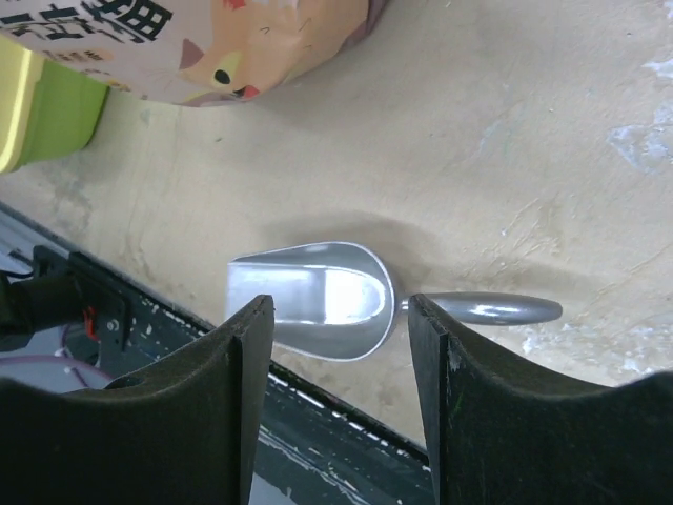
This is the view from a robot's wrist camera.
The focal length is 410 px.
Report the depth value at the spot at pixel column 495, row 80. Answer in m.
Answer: Estimated at 0.254 m.
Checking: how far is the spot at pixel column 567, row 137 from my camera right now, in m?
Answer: Roughly 0.240 m.
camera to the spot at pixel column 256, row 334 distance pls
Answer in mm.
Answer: Approximately 116 mm.
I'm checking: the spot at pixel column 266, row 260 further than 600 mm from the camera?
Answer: No
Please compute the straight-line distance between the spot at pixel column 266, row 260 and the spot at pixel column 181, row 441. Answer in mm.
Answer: About 284 mm apart.
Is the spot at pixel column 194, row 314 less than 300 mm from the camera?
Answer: No
